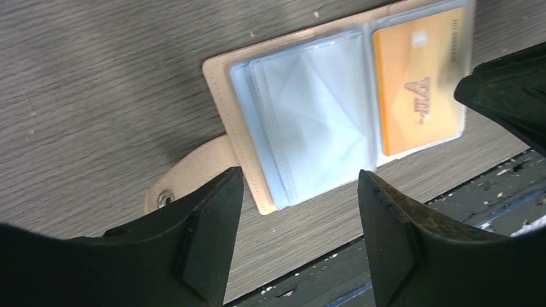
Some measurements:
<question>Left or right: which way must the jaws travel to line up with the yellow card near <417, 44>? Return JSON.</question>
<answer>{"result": "right"}</answer>
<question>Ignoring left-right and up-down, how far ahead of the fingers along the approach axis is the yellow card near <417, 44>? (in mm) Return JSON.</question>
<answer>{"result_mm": 74}</answer>
